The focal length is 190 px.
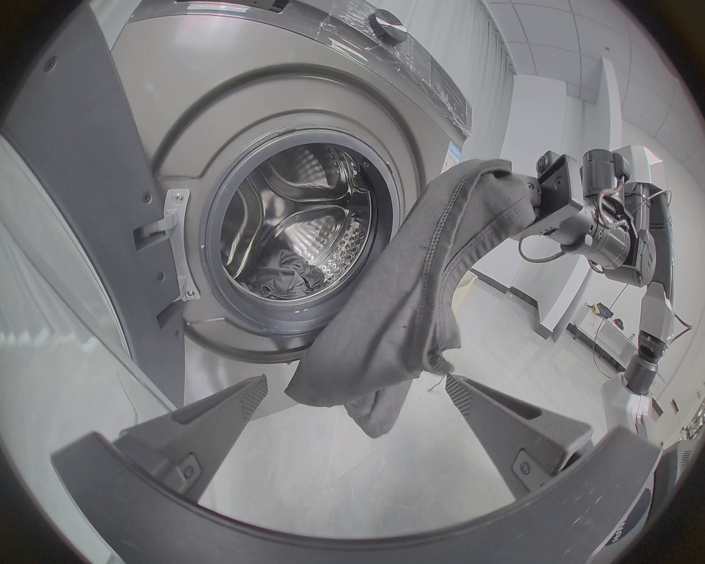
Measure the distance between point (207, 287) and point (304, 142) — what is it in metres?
0.209

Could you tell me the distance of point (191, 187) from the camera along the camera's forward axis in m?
0.145

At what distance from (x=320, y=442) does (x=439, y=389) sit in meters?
0.481

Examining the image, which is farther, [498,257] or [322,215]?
[498,257]

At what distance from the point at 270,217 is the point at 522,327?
1.960 m

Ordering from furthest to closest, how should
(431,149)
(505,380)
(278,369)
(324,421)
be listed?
(505,380), (324,421), (278,369), (431,149)

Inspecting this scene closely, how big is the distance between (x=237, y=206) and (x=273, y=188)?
0.324ft

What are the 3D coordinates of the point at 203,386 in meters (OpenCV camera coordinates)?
(-0.255, 0.180, 0.250)

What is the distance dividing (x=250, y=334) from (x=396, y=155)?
0.370 metres

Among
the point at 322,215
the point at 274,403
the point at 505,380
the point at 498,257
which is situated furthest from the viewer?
the point at 498,257

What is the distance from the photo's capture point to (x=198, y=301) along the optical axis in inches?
7.98

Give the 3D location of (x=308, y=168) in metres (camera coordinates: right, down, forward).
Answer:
(-0.121, -0.317, 0.478)

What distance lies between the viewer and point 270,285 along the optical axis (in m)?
0.384

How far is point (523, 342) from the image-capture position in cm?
108.3

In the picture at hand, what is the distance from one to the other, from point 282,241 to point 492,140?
2.299 meters

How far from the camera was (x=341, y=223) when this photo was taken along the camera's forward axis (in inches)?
25.01

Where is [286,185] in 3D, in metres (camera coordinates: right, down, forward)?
(-0.173, -0.252, 0.451)

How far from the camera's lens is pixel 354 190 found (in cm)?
57.8

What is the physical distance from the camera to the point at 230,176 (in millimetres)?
160

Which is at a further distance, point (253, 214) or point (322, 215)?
point (322, 215)

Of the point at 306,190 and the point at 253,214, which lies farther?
the point at 306,190

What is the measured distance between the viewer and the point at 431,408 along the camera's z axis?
557 millimetres

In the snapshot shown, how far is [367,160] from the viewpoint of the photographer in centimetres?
24.8
